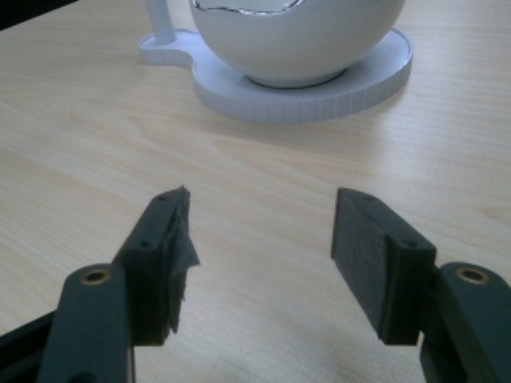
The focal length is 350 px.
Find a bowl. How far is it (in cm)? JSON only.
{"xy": [289, 42], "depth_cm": 18.6}
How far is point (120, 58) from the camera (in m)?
0.368
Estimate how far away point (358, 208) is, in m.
0.085
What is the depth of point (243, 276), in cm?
14.5
